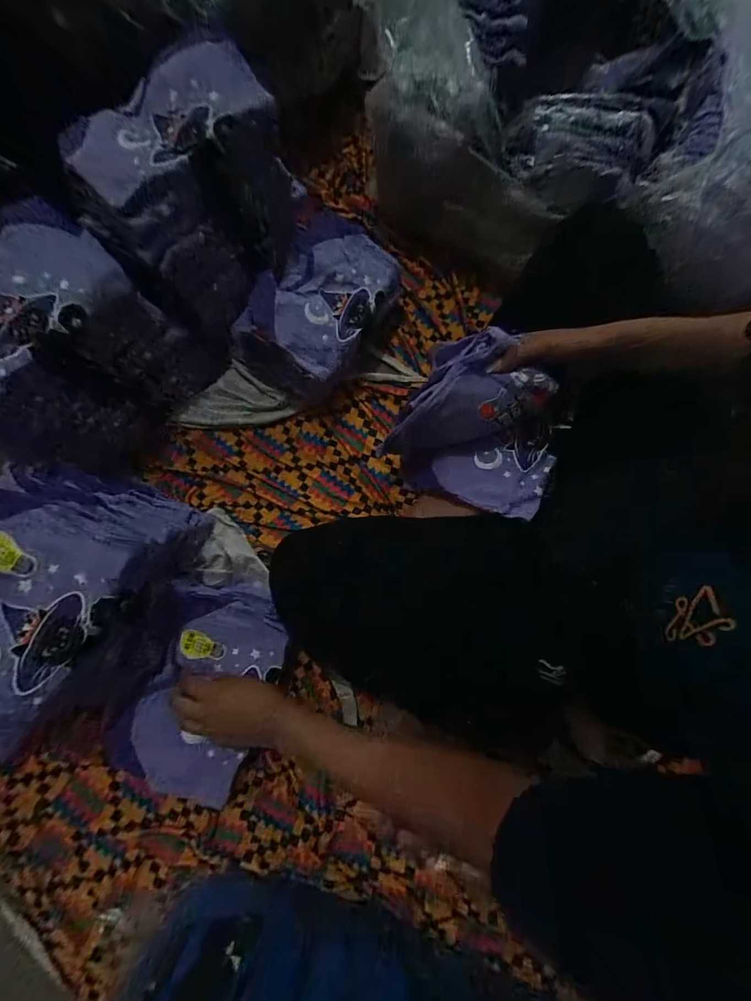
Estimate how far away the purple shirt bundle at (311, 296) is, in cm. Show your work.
Endpoints: (364, 231), (263, 383)
Physical size ~ 26.6 cm
Size in pixels = sqrt((364 - 263)**2 + (383 - 231)**2) = 182 px
Focal length ~ 370 px
Depth = focal length * physical size / size in pixels = 370 * 26.6 / 182 = 54.1 cm
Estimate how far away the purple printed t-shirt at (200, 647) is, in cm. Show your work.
Endpoints: (241, 583), (154, 791)
Physical size ~ 28.4 cm
Size in pixels = sqrt((241 - 154)**2 + (791 - 583)**2) = 225 px
Depth = focal length * physical size / size in pixels = 370 * 28.4 / 225 = 46.7 cm
